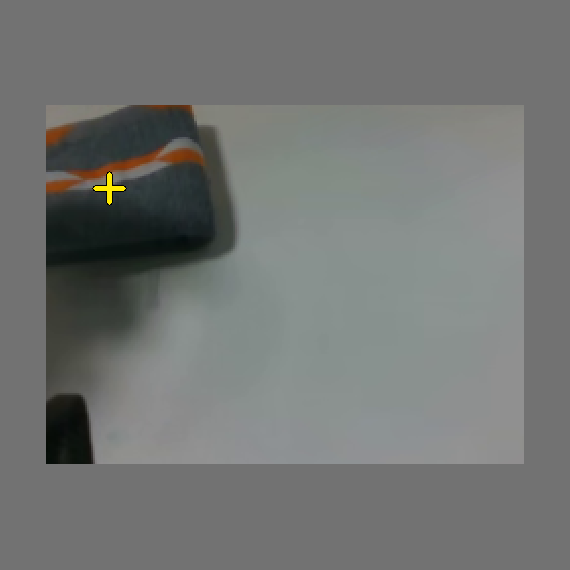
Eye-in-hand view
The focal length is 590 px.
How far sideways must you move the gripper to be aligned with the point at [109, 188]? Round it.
Left by 6 inches.
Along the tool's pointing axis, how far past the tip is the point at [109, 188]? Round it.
Around 15 inches.
